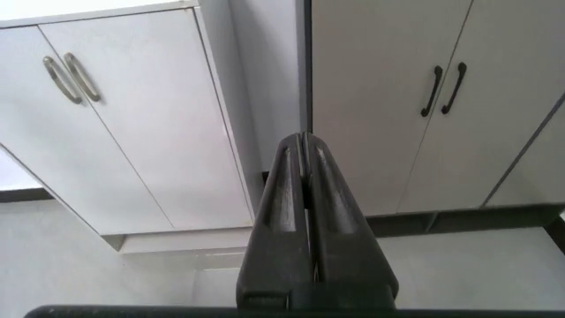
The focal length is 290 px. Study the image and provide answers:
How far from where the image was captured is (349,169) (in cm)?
81.1

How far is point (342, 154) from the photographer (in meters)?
0.766
